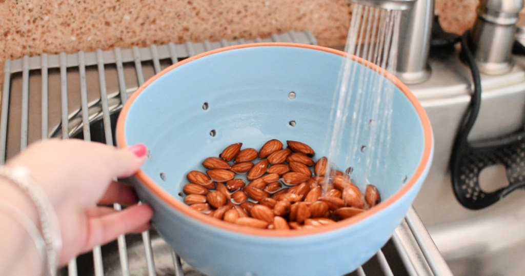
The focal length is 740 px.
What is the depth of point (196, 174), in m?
0.59
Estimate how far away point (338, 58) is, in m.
0.57
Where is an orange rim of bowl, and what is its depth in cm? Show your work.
Pixel: (270, 232)
Edge pixels: (121, 148), (431, 148)
Span in pixels = 431 − 121 = 310 px
Actual span ≈ 18.9 cm
Distance = focal length × actual span ÷ span in pixels = 740 × 18.9 ÷ 310 = 45.1 cm
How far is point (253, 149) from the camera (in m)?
0.63
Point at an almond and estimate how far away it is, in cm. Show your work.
Pixel: (252, 222)
Edge pixels: (235, 220), (268, 224)
Span in pixels = √((268 − 235)² + (224 − 220)²) = 33 px
Actual span ≈ 2.3 cm
Distance = focal length × actual span ÷ span in pixels = 740 × 2.3 ÷ 33 = 51.6 cm
